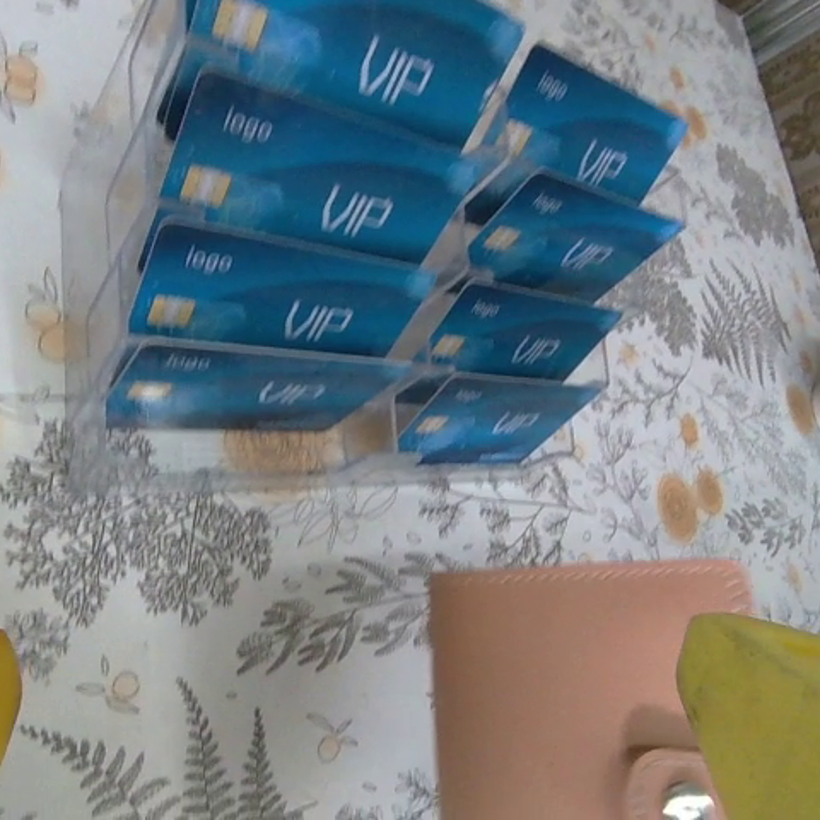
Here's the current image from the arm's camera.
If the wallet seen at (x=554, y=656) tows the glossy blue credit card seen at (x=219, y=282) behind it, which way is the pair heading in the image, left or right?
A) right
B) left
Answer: A
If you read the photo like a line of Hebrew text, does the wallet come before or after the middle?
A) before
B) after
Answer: A
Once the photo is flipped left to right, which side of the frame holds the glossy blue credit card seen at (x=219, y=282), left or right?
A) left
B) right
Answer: B
